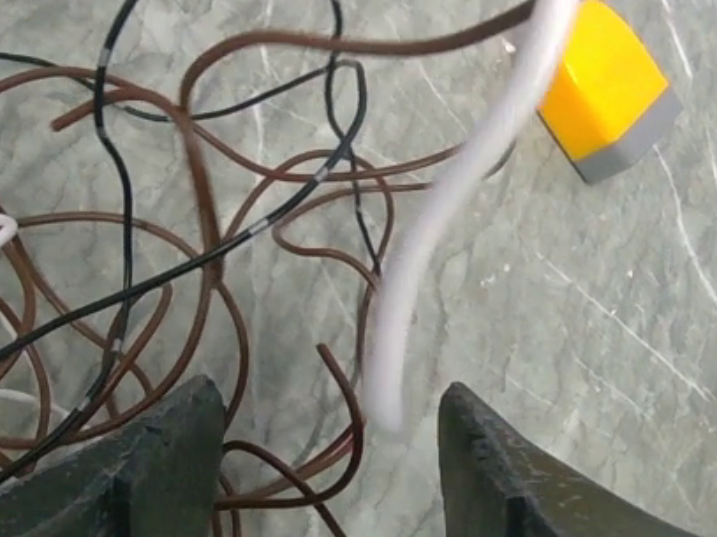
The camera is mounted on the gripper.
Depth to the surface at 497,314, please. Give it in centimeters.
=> It's 23.0 cm away.
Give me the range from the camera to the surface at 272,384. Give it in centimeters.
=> The depth is 18.7 cm.
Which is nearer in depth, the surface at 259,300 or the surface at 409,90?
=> The nearer one is the surface at 259,300.
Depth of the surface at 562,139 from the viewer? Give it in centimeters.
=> It's 25.8 cm away.
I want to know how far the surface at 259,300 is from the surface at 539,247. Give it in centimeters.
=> That's roughly 10.0 cm.
